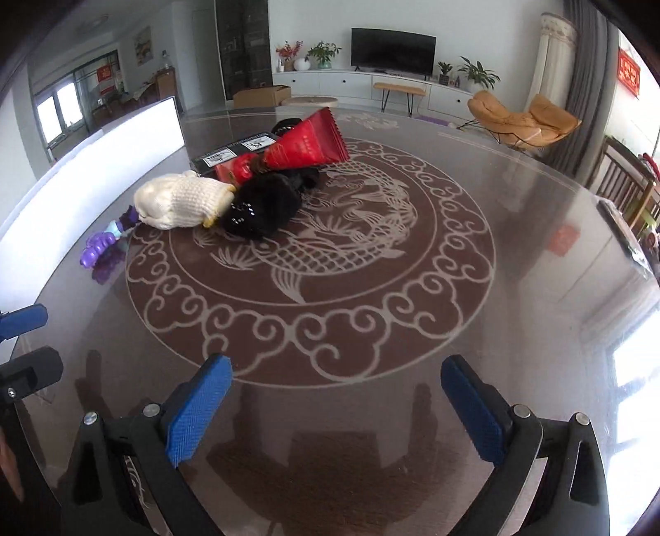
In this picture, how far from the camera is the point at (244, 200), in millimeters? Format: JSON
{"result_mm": 169}
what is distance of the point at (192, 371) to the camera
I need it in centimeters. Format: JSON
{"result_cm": 12.6}
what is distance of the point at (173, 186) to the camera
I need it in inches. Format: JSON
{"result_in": 6.8}
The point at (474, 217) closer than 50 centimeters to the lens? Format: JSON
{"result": true}
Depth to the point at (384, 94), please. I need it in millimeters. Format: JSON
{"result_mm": 2048}
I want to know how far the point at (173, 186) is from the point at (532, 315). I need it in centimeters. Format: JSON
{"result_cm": 30.6}
